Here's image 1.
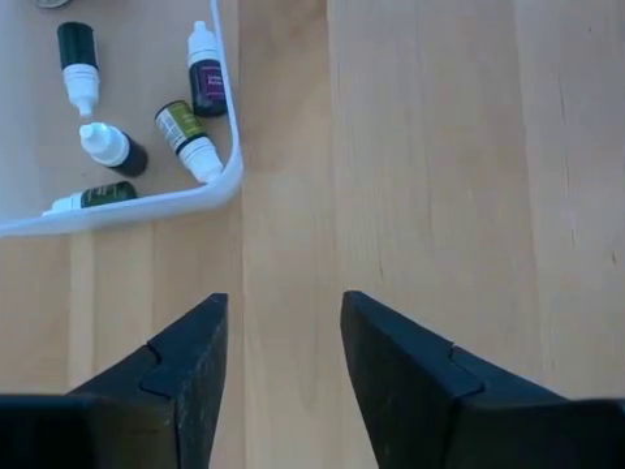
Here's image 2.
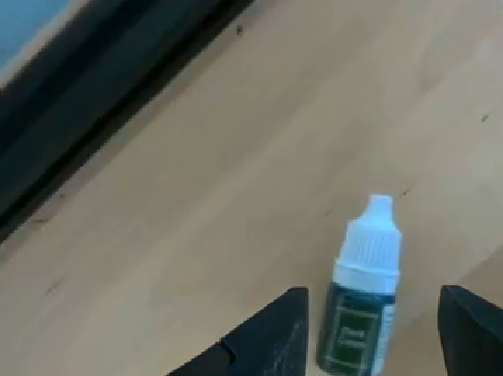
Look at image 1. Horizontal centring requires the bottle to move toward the right.
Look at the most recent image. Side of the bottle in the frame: right.
